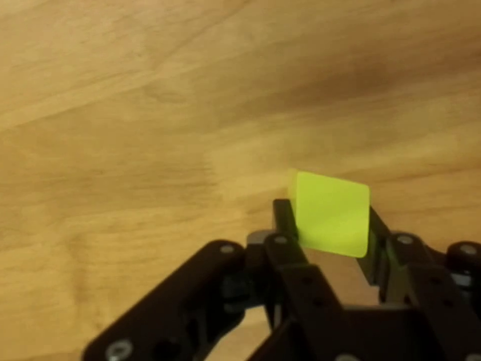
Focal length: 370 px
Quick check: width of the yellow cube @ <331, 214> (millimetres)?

31mm

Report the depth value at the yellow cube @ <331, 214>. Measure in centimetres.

15cm

